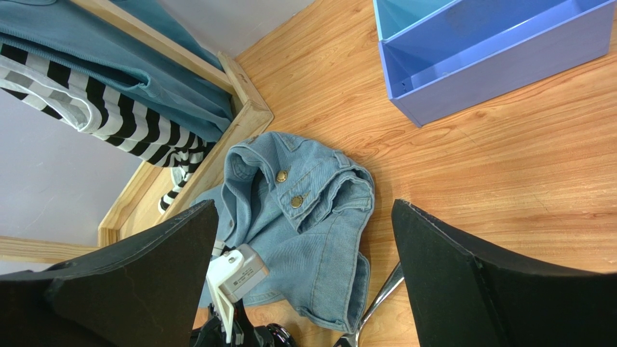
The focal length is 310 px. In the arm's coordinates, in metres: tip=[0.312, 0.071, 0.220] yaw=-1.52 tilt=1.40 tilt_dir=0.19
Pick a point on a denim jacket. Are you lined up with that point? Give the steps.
Denim jacket: at (294, 196)
Going straight down, the gripper lands at: (444, 266)
Gap right in the image ≈ -0.156 m
Gap up in the image ≈ 0.100 m
Image right, in the arm's axes = (cos(yaw), sin(yaw)) = (cos(-1.52), sin(-1.52)) = (0.051, -0.999)
Image up, in the arm's axes = (-sin(yaw), cos(yaw)) = (0.999, 0.051)
Move = gap right × image right + gap up × image up = -0.156 × (0.051, -0.999) + 0.100 × (0.999, 0.051) = (0.092, 0.161) m
New position = tip + move = (0.312, 0.071) + (0.092, 0.161) = (0.404, 0.232) m
Distance to move = √(0.092² + 0.161²) = 0.185 m
Lined up (within 0.02 m)? 0.185 ≥ 0.02, so no
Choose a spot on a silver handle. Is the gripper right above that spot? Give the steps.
Silver handle: at (395, 278)
Going straight down, the gripper lands at: (444, 266)
Gap right in the image ≈ -0.050 m
Gap up in the image ≈ -0.006 m
Image right, in the arm's axes = (cos(yaw), sin(yaw)) = (cos(-1.52), sin(-1.52)) = (0.051, -0.999)
Image up, in the arm's axes = (-sin(yaw), cos(yaw)) = (0.999, 0.051)
Move = gap right × image right + gap up × image up = -0.050 × (0.051, -0.999) + (-0.006) × (0.999, 0.051) = (-0.009, 0.050) m
New position = tip + move = (0.312, 0.071) + (-0.009, 0.050) = (0.303, 0.121) m
Distance to move = √((-0.009)² + 0.050²) = 0.051 m
Lined up (within 0.02 m)? 0.051 ≥ 0.02, so no
